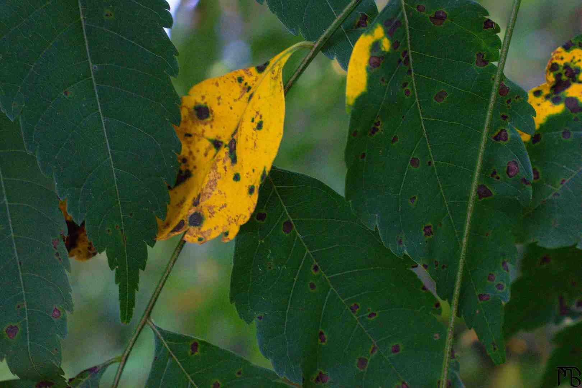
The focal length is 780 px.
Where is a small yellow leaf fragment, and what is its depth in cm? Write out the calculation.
Position in the image: (226, 150)
Edges: (188, 241), (298, 44)
Apparent size = sqrt((298 - 188)^2 + (241 - 44)^2) = 226 px
Physical size ≈ 5.0 cm
Depth = focal length * physical size / apparent size = 780 * 5.0 / 226 = 17.3 cm
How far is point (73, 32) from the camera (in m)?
0.159
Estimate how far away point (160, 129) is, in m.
0.163
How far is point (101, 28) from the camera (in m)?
0.160
